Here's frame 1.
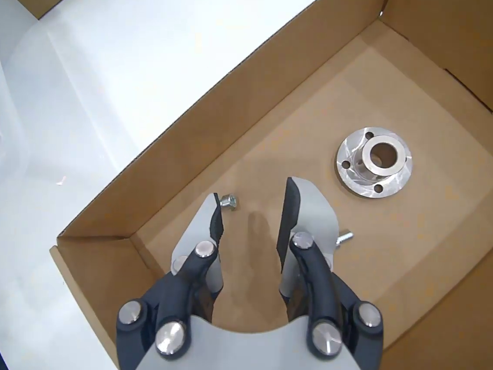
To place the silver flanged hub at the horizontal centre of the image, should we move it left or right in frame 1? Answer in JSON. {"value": "left"}
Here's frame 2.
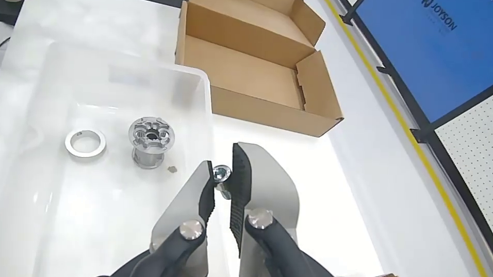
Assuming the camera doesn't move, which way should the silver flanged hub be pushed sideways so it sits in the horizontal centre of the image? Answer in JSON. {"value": "right"}
